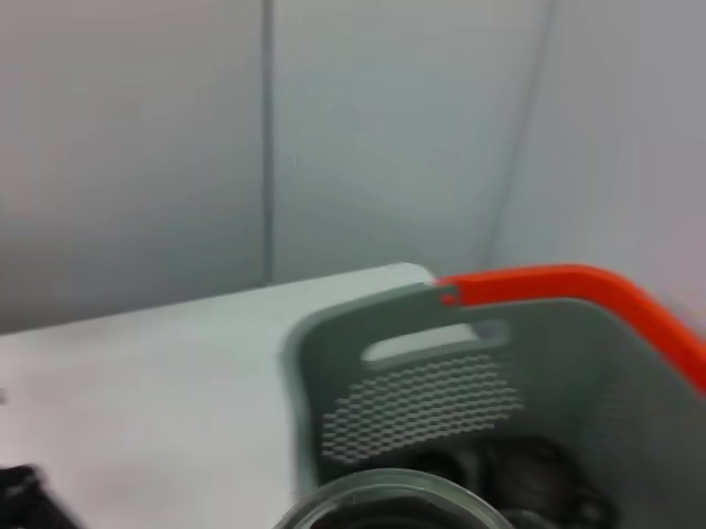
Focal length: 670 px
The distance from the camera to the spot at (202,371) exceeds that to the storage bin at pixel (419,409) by 0.13 meters.
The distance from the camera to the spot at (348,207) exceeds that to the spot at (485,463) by 0.26 meters.
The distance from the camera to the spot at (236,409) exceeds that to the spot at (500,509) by 0.10 meters.
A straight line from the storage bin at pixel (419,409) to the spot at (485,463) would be 0.08 meters long.
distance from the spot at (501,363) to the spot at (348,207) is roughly 0.35 meters
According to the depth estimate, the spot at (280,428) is 0.60 meters from the camera.
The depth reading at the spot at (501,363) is 0.52 meters.
